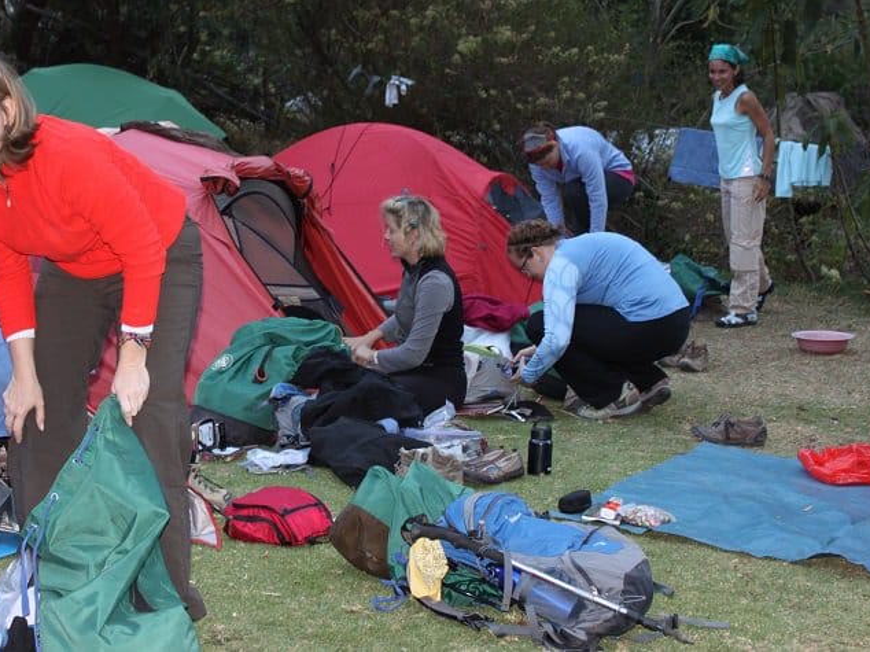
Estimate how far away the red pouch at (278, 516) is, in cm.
427.3
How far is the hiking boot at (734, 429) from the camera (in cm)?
551.2
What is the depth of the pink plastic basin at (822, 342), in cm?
731.6
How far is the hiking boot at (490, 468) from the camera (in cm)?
491.0
